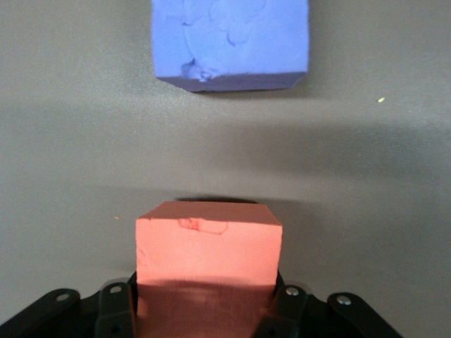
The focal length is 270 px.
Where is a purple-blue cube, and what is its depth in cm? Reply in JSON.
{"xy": [230, 39], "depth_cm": 10.4}
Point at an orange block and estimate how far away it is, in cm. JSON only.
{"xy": [208, 265], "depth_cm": 12.3}
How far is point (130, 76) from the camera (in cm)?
16.8
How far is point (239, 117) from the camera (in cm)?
16.6
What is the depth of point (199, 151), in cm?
17.3
